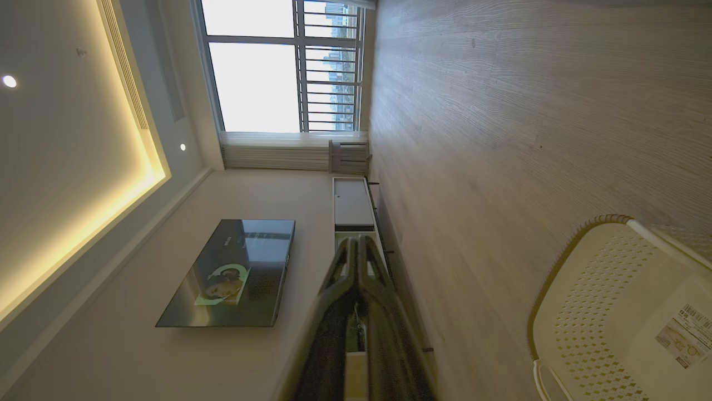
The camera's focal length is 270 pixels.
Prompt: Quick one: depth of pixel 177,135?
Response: 3.60 metres

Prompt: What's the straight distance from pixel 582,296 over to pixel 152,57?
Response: 4.33 metres

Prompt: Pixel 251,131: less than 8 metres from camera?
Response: yep

